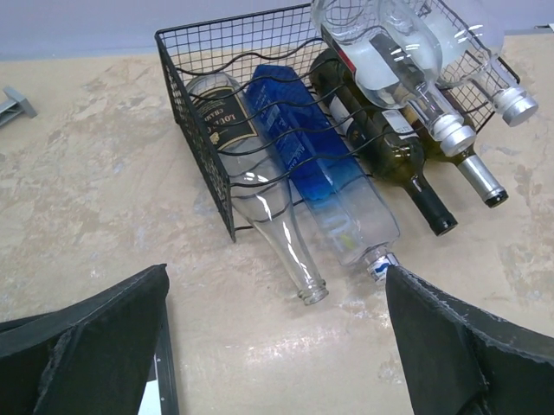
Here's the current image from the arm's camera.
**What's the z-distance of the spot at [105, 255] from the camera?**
That's 43.1 centimeters.

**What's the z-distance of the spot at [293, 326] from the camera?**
That's 41.2 centimeters.

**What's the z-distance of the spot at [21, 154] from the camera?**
That's 48.2 centimeters.

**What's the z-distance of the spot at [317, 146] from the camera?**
That's 43.1 centimeters.

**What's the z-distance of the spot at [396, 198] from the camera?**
That's 50.3 centimeters.

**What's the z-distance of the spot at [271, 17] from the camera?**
That's 59.3 centimeters.

